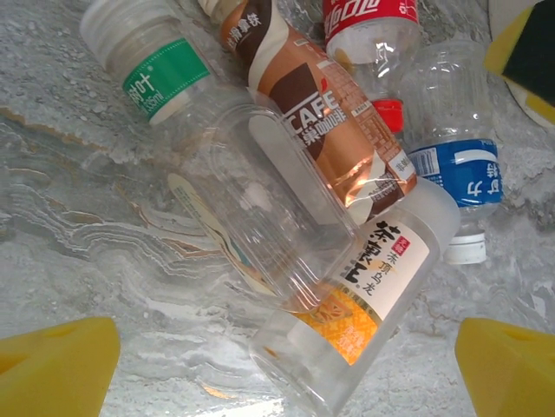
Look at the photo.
The camera sees the brown coffee label at [321, 113] at a depth of 17.5 centimeters.
The camera sees the spot at [270, 21] at a depth of 18.1 centimeters.
The camera sees the spot at [264, 332] at a depth of 17.3 centimeters.
The camera sees the spot at [523, 129] at a depth of 39.2 centimeters.
The camera sees the spot at [407, 231] at a depth of 19.7 centimeters.
The camera sees the spot at [438, 274] at a depth of 29.0 centimeters.
When the spot at [298, 246] and the spot at [421, 298] are compared by distance to the camera, the closer is the spot at [298, 246].
The real-world distance between the spot at [407, 231] and the brown coffee label at [321, 113] is approximately 8.4 centimeters.
